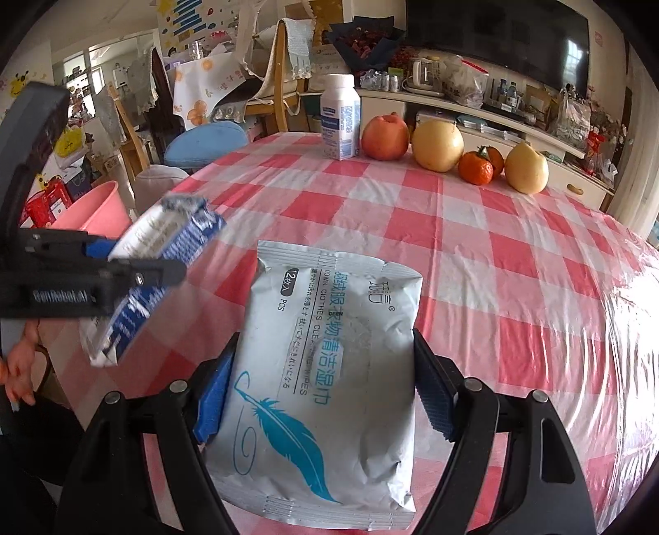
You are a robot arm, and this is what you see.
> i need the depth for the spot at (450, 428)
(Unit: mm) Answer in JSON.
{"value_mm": 60}
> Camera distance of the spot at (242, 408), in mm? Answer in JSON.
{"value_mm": 81}
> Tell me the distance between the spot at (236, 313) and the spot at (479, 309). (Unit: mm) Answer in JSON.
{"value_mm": 183}
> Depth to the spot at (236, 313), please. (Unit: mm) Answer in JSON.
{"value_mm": 175}
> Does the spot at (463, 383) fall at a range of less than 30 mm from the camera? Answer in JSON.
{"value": false}
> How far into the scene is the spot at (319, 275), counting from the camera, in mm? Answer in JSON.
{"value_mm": 131}
